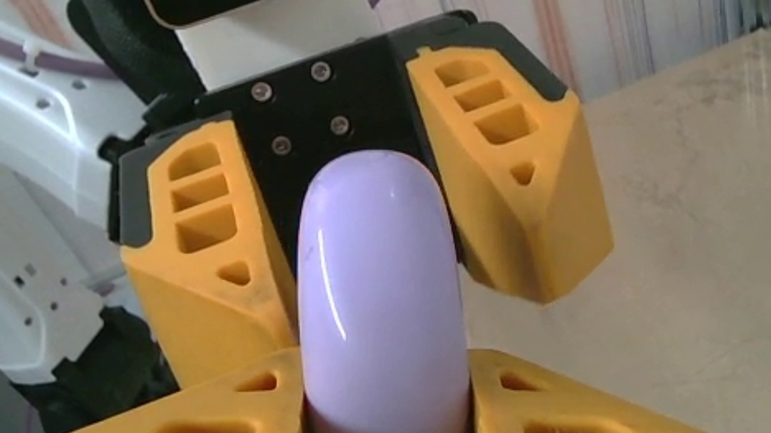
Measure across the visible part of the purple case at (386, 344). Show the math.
True span: about 1.9 cm
Edge pixels: (301, 351), (466, 339)
Span in pixels = sqrt((466 - 301)^2 + (351 - 339)^2) = 165 px
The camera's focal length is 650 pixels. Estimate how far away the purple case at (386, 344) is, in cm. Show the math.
Depth = focal length * true span / span in pixels = 650 * 1.9 / 165 = 7.5 cm
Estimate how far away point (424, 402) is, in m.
0.072
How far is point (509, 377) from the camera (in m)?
0.083
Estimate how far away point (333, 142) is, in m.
0.170
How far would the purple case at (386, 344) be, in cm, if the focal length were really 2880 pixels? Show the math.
Depth = focal length * true span / span in pixels = 2880 * 1.9 / 165 = 33.2 cm
